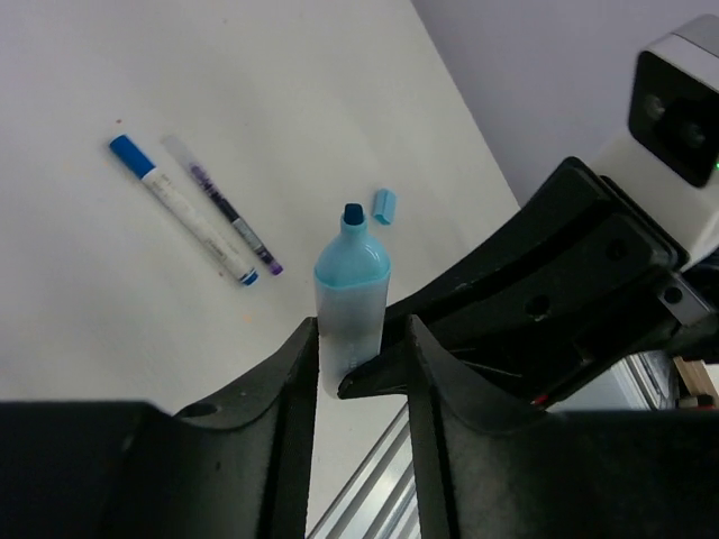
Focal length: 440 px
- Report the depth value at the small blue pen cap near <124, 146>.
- 317 millimetres
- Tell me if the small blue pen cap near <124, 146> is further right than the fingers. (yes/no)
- no
